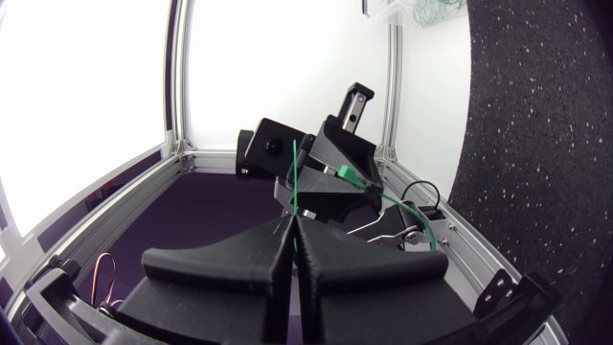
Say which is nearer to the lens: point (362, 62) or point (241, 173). point (241, 173)
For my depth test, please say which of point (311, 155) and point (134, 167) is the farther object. point (134, 167)
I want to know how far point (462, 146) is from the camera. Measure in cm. ~38.0 cm
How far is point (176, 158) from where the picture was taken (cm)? ~66.5 cm
